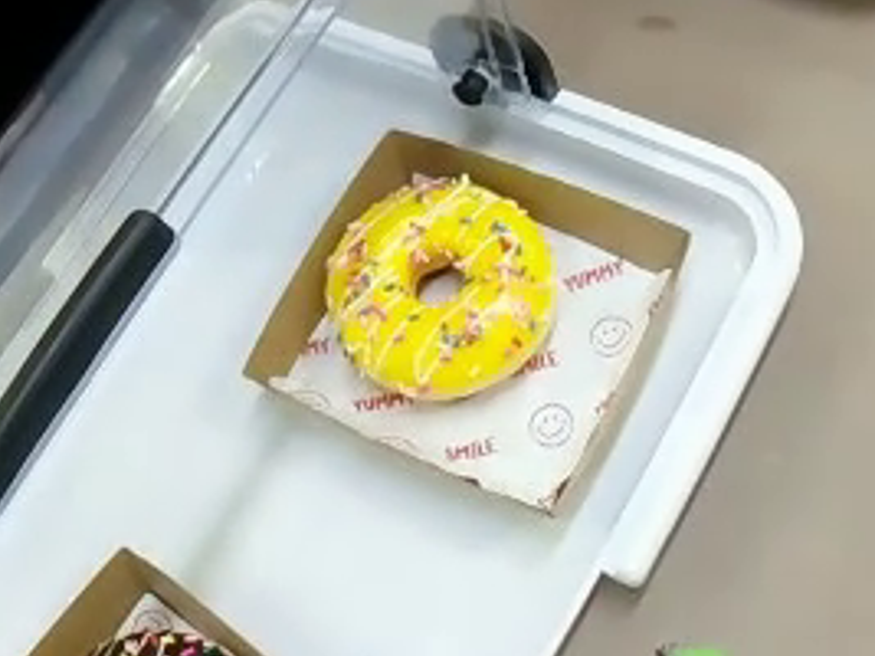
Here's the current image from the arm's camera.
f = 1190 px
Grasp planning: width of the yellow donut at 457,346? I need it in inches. Around 3.6 inches.
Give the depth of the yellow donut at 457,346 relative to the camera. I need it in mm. Around 455 millimetres.
